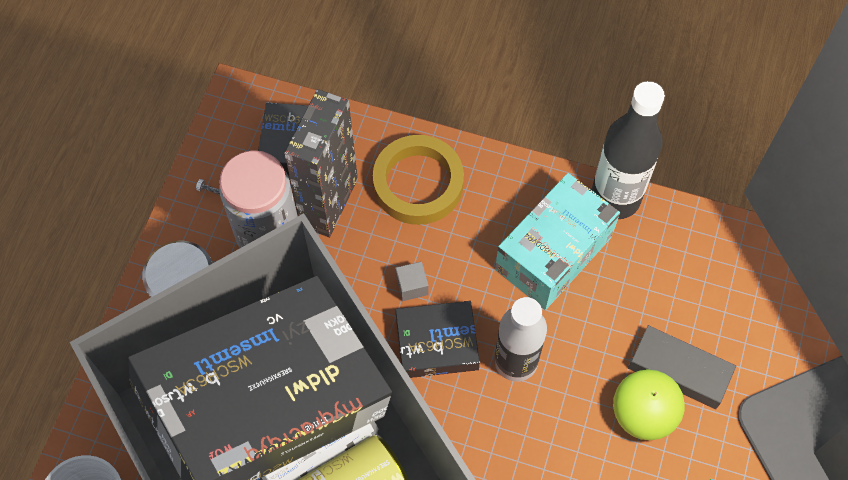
> What's the z-distance of the cube at pixel x=412, y=281 from the camera?
1.34 m.
> Do you know how wide the roll of tape at pixel x=418, y=149 is?
0.10 m.
> Need depth of the box at pixel x=437, y=339 from the camera.
1.32 m.
> how wide would u say the box at pixel x=437, y=339 is
0.08 m.
